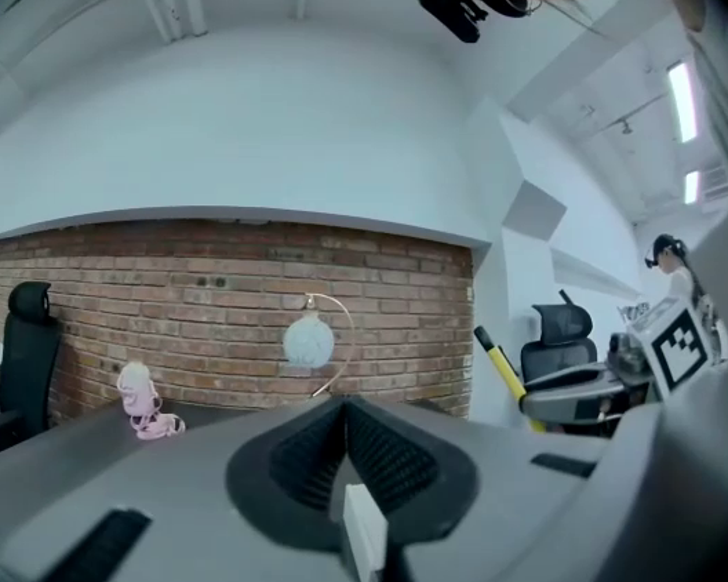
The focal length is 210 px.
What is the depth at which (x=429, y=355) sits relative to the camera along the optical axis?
2.703 ft

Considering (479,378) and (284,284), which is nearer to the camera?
(284,284)

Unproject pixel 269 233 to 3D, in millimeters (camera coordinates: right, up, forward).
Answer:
(-342, 210, 697)

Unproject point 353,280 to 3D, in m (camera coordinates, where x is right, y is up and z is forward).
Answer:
(-0.038, 0.039, 0.769)

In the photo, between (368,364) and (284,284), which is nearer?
(284,284)

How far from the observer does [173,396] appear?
51.5 centimetres

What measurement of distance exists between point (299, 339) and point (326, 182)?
508mm

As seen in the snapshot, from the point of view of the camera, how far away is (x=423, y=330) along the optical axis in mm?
829

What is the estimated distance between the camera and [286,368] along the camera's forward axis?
65.7 centimetres

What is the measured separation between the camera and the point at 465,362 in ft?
2.871

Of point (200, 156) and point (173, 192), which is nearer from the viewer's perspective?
point (173, 192)

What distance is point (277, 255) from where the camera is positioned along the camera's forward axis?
0.697m

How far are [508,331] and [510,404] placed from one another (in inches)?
11.88

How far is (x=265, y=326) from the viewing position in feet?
2.150

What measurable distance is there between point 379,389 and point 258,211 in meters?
0.761

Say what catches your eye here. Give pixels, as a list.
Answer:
- knife [366,534]

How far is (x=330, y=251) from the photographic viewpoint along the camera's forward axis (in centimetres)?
75.6

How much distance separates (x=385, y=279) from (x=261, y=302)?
0.467 m
